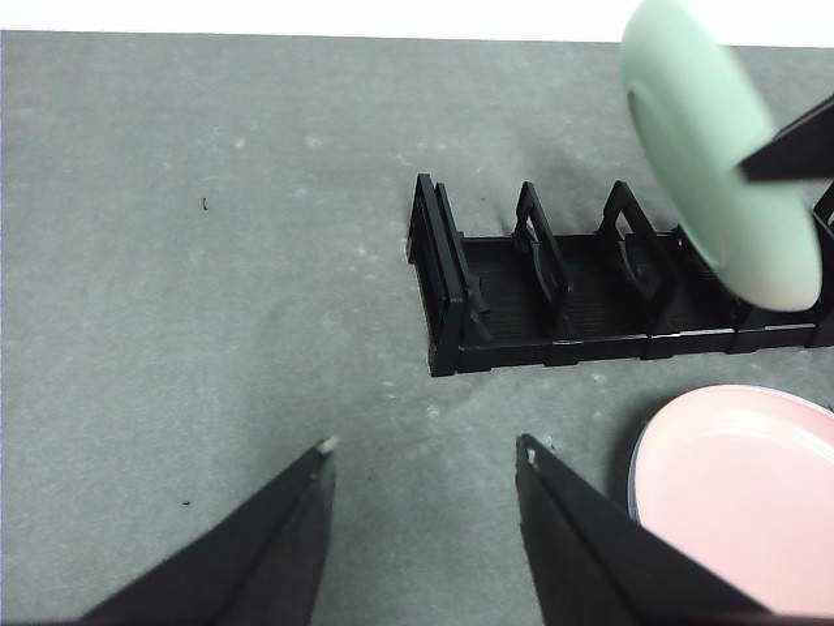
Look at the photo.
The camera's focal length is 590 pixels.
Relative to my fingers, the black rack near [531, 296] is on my right.
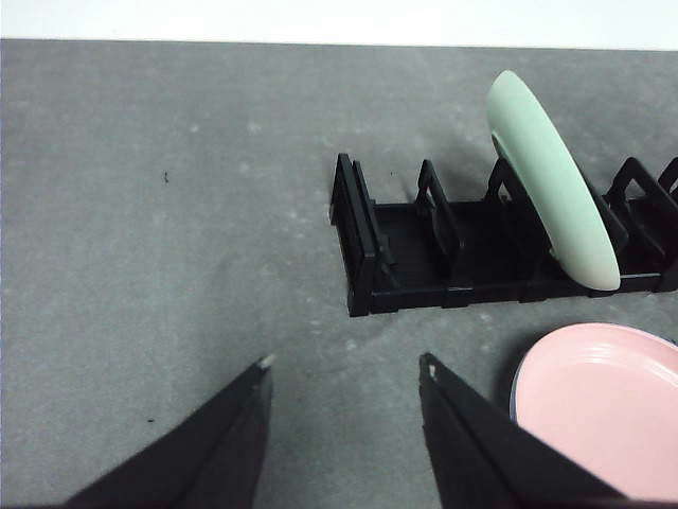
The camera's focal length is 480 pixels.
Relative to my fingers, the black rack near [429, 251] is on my right.
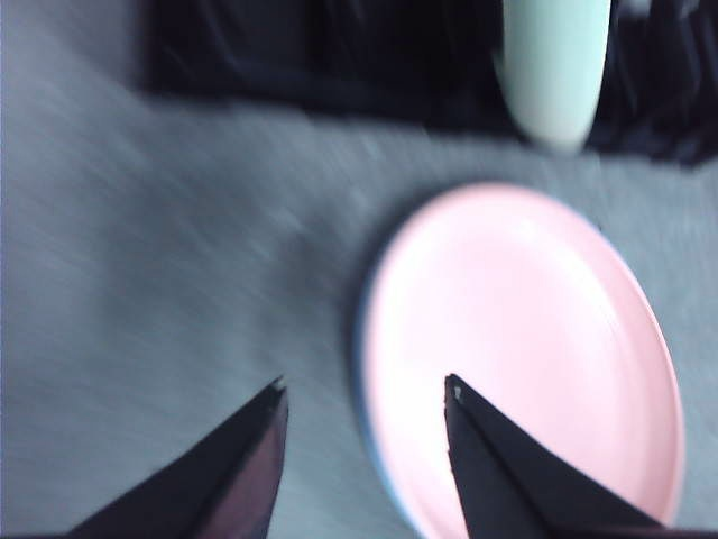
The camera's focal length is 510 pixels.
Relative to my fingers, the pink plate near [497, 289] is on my right.
